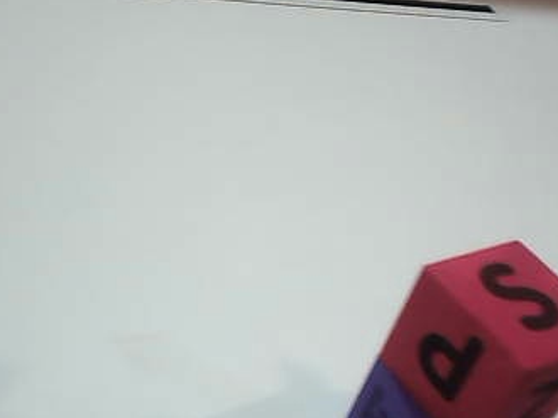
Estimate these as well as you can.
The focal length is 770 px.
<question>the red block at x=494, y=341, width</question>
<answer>7.0 cm</answer>
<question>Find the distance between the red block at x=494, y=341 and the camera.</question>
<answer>25.5 cm</answer>
